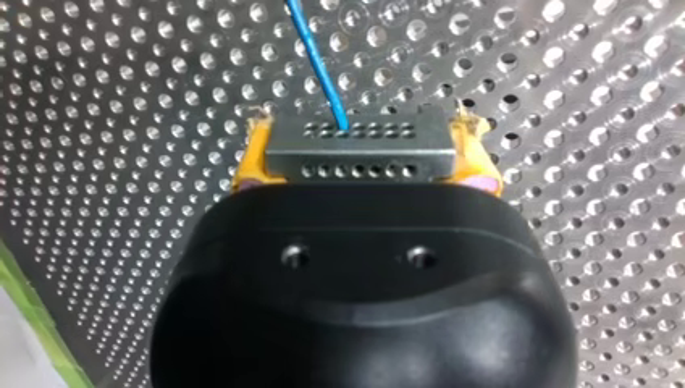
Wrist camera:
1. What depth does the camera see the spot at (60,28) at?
about 11.7 inches
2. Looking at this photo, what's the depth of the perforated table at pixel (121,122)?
about 12.7 inches
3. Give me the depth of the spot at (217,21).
about 10.3 inches
